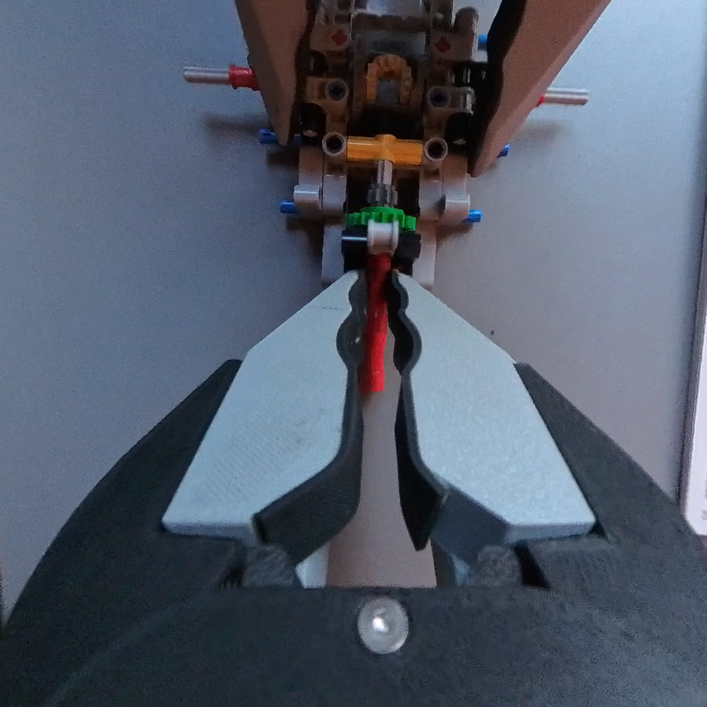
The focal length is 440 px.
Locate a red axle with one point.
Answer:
(375, 335)

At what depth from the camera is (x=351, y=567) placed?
0.597 ft

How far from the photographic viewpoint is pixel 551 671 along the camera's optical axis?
1.89 inches

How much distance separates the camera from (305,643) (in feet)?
0.168

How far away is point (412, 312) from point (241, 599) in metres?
0.074

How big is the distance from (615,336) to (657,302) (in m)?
0.020

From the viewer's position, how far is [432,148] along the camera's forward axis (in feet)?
0.444

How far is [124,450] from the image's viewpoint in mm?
185

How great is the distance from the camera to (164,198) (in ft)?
0.555

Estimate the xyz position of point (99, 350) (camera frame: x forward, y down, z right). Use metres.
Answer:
(0.180, -0.003, -0.098)

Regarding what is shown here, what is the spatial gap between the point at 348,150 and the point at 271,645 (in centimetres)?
12.8

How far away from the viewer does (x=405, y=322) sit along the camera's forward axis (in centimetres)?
10.8

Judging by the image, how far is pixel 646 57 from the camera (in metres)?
0.145

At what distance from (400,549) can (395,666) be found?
137 mm

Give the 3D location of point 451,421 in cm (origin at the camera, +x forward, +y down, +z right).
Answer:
(8.2, 1.2, 1.8)

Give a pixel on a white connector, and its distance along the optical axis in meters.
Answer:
(380, 235), 0.131 meters
